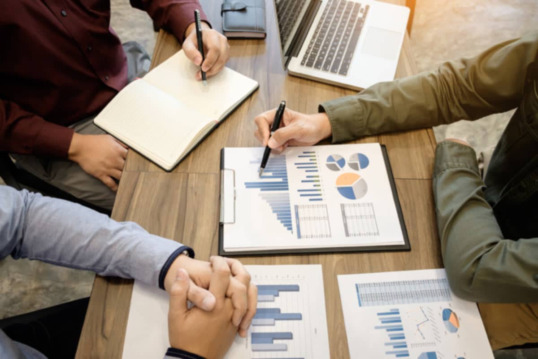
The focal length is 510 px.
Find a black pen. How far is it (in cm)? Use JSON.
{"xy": [200, 42], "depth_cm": 93.9}
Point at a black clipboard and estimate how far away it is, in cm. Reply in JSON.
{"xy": [328, 250], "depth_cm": 78.3}
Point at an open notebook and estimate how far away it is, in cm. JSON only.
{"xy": [172, 110], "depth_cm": 90.8}
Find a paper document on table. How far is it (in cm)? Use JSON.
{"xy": [312, 200], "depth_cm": 82.6}
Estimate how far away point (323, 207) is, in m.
0.819
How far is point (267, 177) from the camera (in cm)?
84.6
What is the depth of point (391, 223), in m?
0.808
